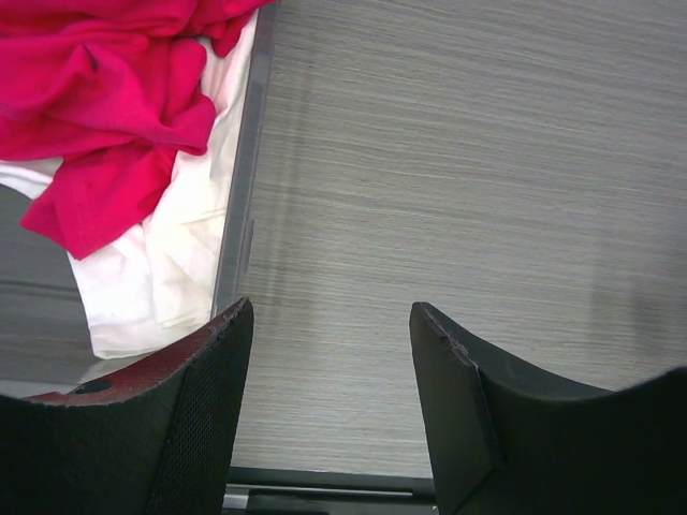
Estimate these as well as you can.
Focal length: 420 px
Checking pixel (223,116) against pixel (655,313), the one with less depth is pixel (223,116).
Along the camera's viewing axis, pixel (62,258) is 0.33 m out.
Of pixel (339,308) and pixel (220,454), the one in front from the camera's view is pixel (220,454).
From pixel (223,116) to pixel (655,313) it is 0.43 m.
